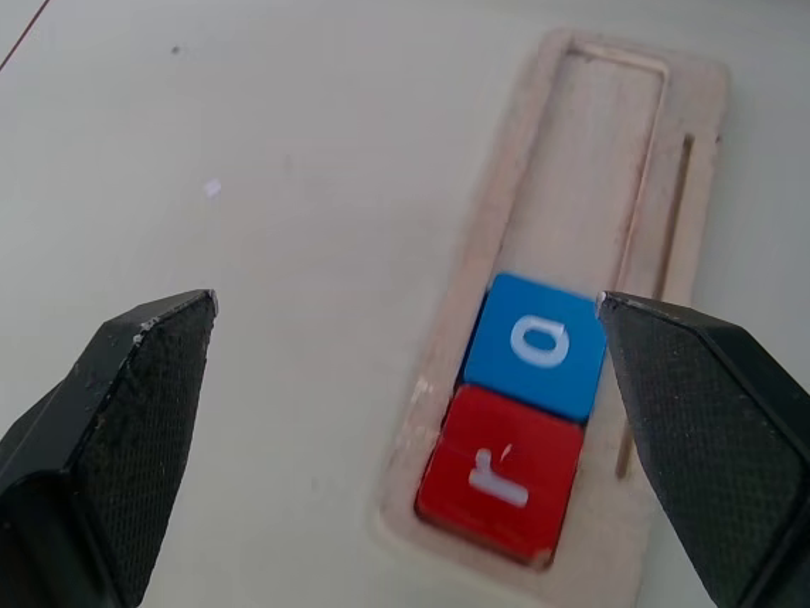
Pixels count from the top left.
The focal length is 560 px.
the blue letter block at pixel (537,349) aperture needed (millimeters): 31
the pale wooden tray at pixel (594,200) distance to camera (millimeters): 162
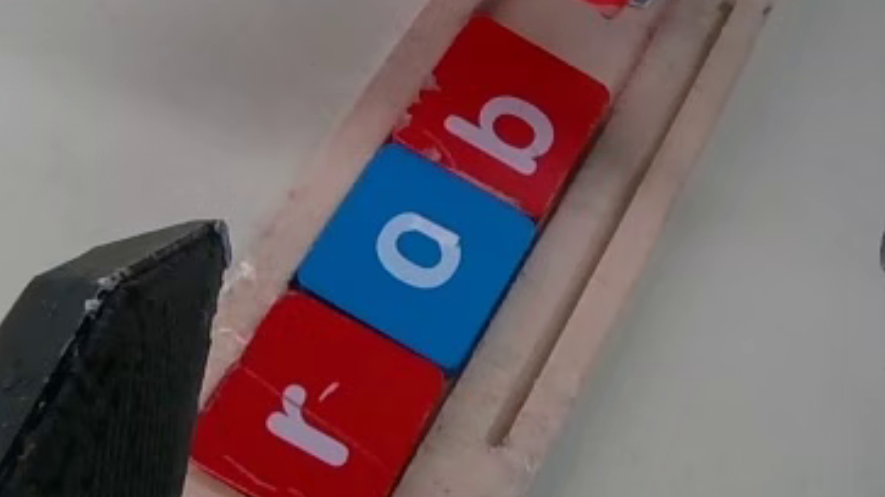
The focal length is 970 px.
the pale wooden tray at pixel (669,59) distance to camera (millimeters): 193
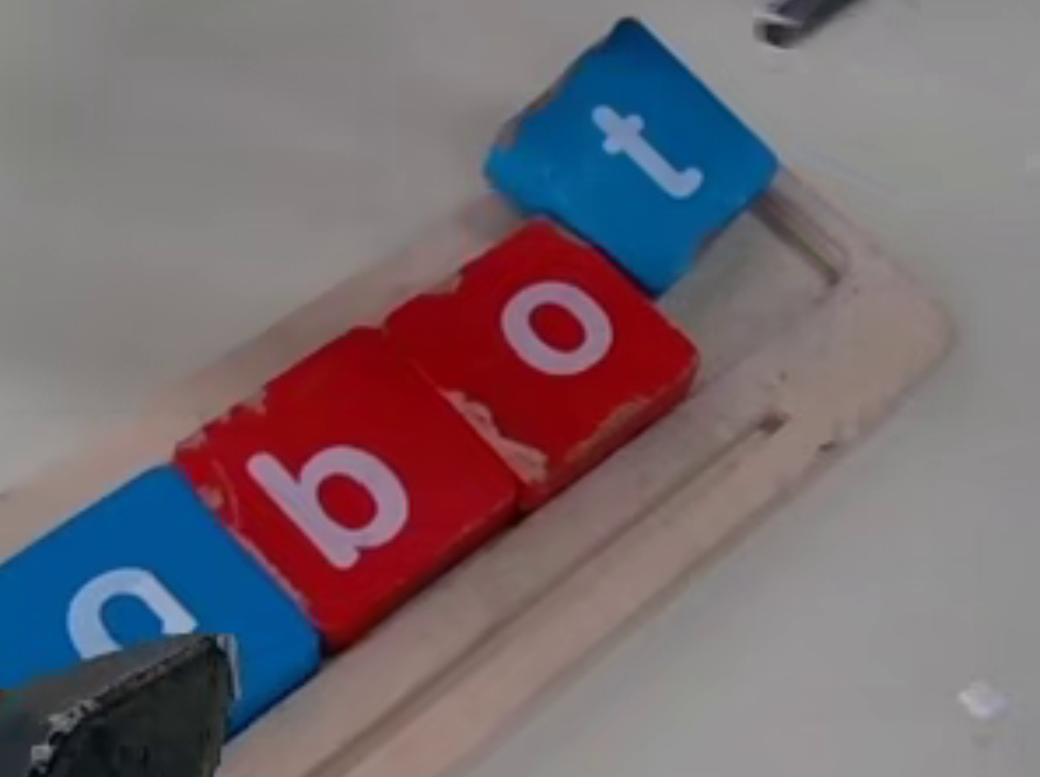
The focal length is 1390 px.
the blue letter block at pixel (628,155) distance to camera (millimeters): 190
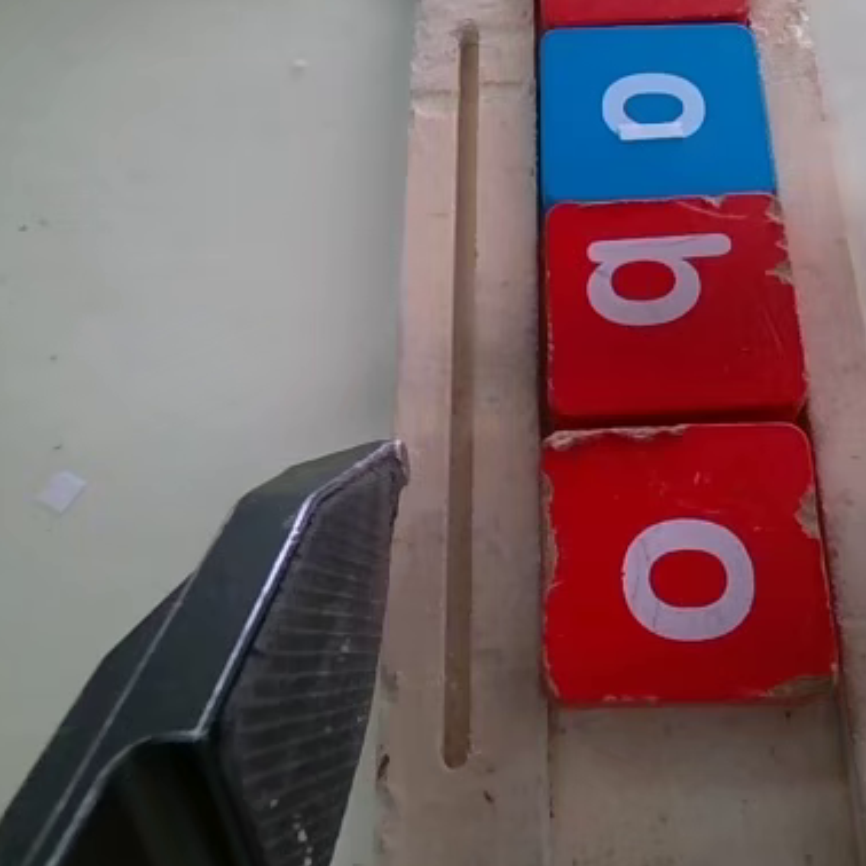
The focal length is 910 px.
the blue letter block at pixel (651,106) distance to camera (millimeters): 128
